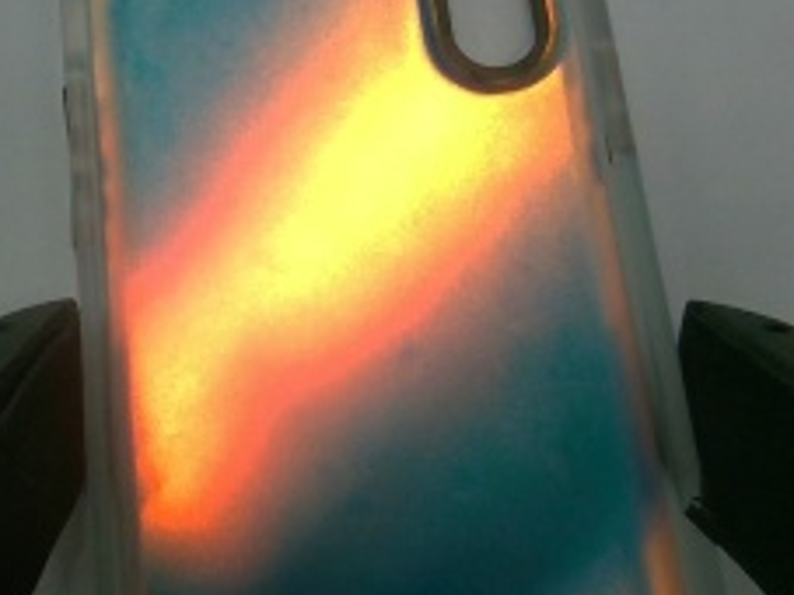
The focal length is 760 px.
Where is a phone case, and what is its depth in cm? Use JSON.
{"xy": [390, 449], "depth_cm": 8.3}
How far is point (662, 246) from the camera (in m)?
0.101
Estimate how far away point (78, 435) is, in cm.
8.6
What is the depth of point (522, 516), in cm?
8.1
